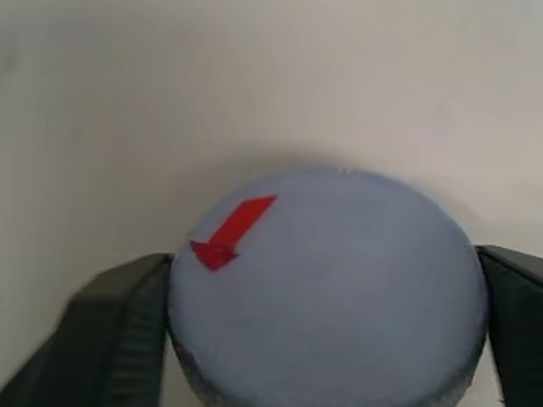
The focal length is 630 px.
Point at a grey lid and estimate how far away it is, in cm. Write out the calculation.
Location: (333, 342)
Edge pixels: (169, 313), (486, 313)
Apparent size = 486 - 169 = 317 px
Real size ~ 4.5 cm
Distance = focal length * real size / apparent size = 630 * 4.5 / 317 = 8.9 cm
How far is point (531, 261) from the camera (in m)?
0.089
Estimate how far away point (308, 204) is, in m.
0.099
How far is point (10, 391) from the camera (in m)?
0.066
